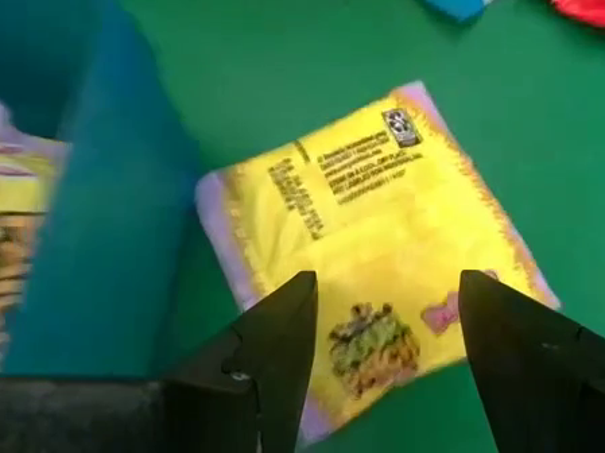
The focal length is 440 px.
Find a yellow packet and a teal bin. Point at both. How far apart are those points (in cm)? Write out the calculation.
Yellow packet: at (363, 204), depth ≈ 12.4 cm
Teal bin: at (24, 30), depth ≈ 10.0 cm
Difference in the image plane ≈ 8.9 cm
Depth difference = 12.4 - 10.0 = 2.4 cm
Distance = √(difference in the image plane² + depth difference²) = √(8.9² + 2.4²) = 9.2 cm
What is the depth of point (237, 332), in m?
0.071
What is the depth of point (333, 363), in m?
0.114
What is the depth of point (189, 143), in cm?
13.0
